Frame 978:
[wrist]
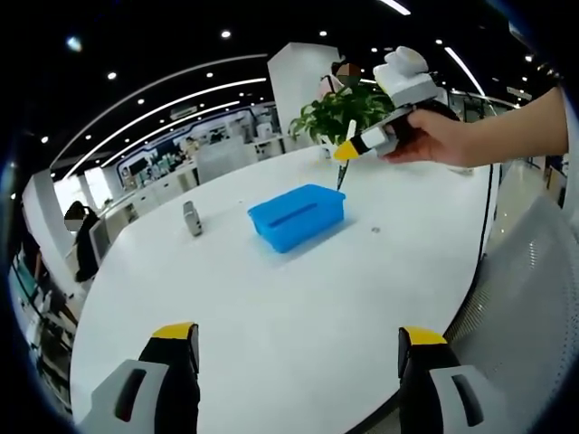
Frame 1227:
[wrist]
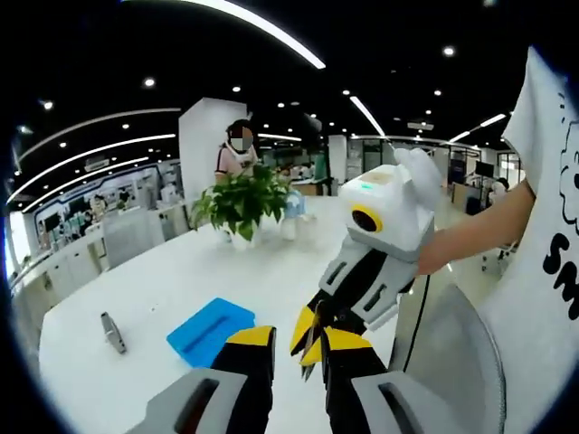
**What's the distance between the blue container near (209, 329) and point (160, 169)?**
193.1 inches.

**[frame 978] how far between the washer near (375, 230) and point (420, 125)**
8.4 inches.

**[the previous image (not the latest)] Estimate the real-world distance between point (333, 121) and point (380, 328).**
25.9 inches.

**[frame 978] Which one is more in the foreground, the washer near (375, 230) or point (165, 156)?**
The washer near (375, 230).

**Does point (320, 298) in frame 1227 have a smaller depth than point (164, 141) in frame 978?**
Yep.

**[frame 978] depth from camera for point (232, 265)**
13.0 inches.

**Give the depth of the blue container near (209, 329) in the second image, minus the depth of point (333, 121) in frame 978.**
-9.1 inches.

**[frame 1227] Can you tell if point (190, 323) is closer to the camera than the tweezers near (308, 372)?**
Nope.

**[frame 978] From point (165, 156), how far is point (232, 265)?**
192.4 inches.

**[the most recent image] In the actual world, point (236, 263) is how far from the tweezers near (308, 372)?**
21.7 inches.

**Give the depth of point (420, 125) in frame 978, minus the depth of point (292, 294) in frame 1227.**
-12.9 inches.

